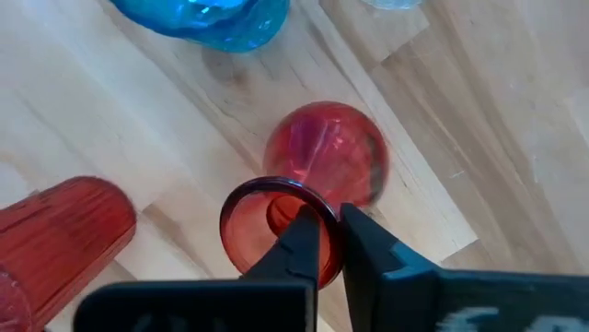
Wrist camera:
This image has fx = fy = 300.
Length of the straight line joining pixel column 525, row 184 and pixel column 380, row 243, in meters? Close to 0.184 meters.
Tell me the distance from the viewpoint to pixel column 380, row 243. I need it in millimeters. 74 millimeters from the camera.
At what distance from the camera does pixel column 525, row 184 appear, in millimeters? Approximately 202 millimeters.
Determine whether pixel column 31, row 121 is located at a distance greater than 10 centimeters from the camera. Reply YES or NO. YES
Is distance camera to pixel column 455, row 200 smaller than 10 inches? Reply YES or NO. YES
